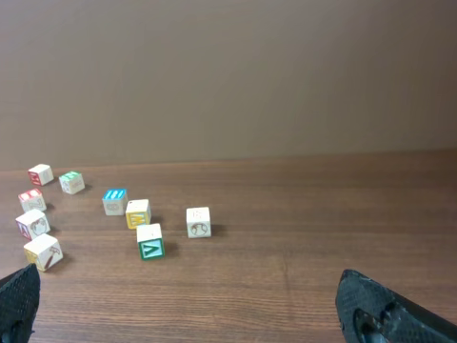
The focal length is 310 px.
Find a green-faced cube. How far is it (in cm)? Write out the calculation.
Location: (149, 241)
Opposite edges: (147, 225), (152, 258)
Apparent size = √((152 - 147)² + (258 - 225)²) = 33 px
Real size ≈ 4.0 cm
Distance from the camera = focal length · real size / apparent size = 310 · 4.0 / 33 = 37.6 cm
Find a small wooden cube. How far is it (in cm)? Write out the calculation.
Location: (42, 249)
Opposite edges: (28, 261), (58, 243)
Apparent size = √((58 - 28)² + (261 - 243)²) = 35 px
Real size ≈ 4.1 cm
Distance from the camera = focal length · real size / apparent size = 310 · 4.1 / 35 = 36.3 cm
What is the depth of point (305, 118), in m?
0.575
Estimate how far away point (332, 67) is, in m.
0.532
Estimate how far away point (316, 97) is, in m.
0.557
